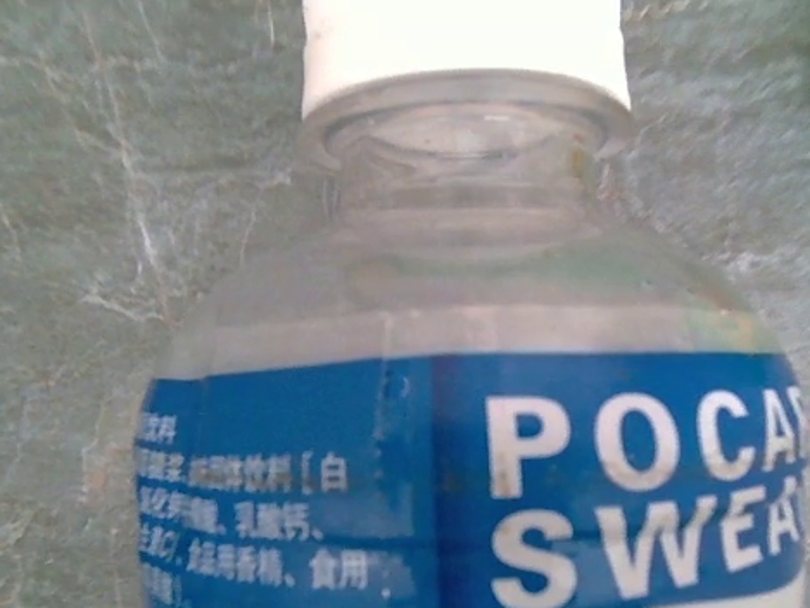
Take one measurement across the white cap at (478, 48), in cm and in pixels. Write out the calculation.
Actual span ≈ 3.5 cm
Opposite edges: (305, 51), (623, 47)
Apparent span = √((623 - 305)² + (51 - 47)²) = 318 px
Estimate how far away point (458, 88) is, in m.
0.068
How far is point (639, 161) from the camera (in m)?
0.115
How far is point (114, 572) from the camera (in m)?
0.104
